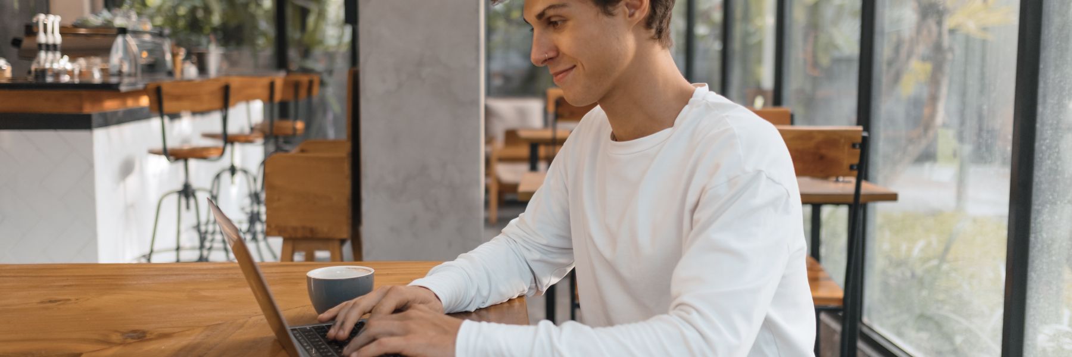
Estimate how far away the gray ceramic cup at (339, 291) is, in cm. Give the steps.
Opposite edges: (309, 299), (374, 270)
Real size ~ 8.9 cm
Size in pixels = sqrt((374 - 309)**2 + (299 - 270)**2) = 71 px
Focal length ~ 940 px
Depth = focal length * real size / size in pixels = 940 * 8.9 / 71 = 117.8 cm
